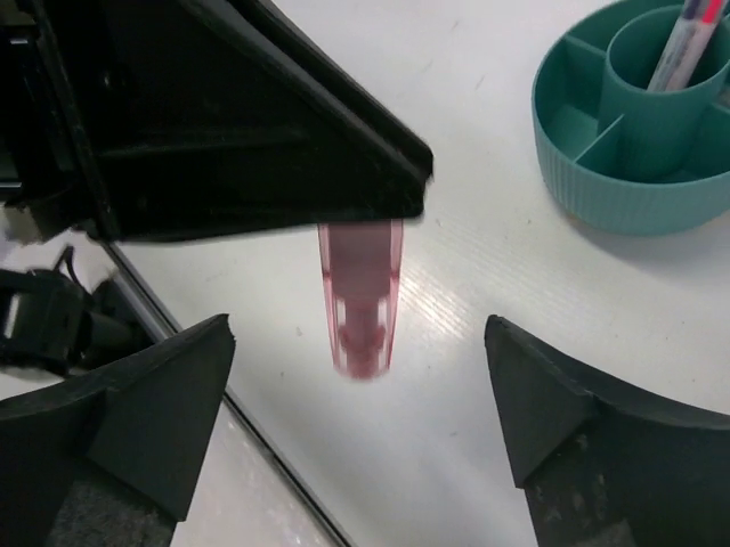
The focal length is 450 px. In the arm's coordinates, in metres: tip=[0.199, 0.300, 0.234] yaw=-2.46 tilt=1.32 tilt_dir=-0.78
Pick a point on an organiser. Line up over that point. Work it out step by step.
Organiser: at (634, 160)
Where the gripper would land: (480, 407)
Error right in the picture ≈ 0.126 m
Error up in the picture ≈ 0.148 m
Picture right, in the arm's axes = (cos(yaw), sin(yaw)) = (cos(-2.46), sin(-2.46)) = (-0.777, -0.630)
Picture up, in the arm's axes = (-sin(yaw), cos(yaw)) = (0.630, -0.777)
Move = error right × picture right + error up × picture up = 0.126 × (-0.777, -0.630) + 0.148 × (0.630, -0.777) = (-0.005, -0.194) m
New position = tip + move = (0.199, 0.300) + (-0.005, -0.194) = (0.194, 0.106) m
Length of the move = √((-0.005)² + (-0.194)²) = 0.194 m
Lined up before the move (within 0.02 m)? 0.194 ≥ 0.02, so no
